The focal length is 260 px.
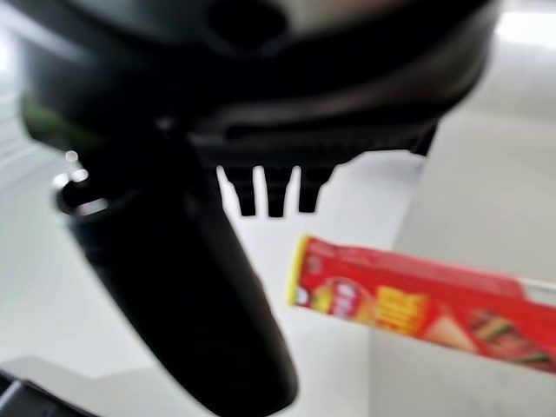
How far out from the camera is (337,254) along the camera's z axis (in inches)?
7.77

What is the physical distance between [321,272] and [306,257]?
0.016 m

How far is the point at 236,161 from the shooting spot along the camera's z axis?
77mm

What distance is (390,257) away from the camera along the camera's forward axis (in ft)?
0.625

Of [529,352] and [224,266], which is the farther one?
[529,352]

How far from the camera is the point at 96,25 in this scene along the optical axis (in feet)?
0.136

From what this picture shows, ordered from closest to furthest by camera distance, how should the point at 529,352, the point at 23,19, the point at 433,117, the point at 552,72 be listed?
1. the point at 23,19
2. the point at 433,117
3. the point at 529,352
4. the point at 552,72

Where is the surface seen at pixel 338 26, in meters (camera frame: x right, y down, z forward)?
(0.010, -0.032, 0.044)

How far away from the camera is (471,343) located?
0.561 feet

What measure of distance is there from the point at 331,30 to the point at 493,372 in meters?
0.363

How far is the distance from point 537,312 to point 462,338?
45 millimetres

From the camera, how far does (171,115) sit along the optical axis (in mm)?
53

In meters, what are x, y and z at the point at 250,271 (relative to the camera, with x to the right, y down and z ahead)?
(-0.007, 0.014, 0.069)

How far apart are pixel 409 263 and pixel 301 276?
79 millimetres

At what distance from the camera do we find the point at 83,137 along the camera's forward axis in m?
0.054

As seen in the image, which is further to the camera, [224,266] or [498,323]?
[498,323]

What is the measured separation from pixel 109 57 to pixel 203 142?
0.022 metres

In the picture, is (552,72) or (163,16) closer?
(163,16)

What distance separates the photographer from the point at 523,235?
25.2cm

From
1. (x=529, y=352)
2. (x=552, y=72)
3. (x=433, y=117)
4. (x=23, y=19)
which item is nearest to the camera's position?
(x=23, y=19)

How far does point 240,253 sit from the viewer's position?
0.067 meters

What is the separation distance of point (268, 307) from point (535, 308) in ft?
0.600

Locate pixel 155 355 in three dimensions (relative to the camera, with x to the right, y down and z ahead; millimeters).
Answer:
(-30, 34, 65)
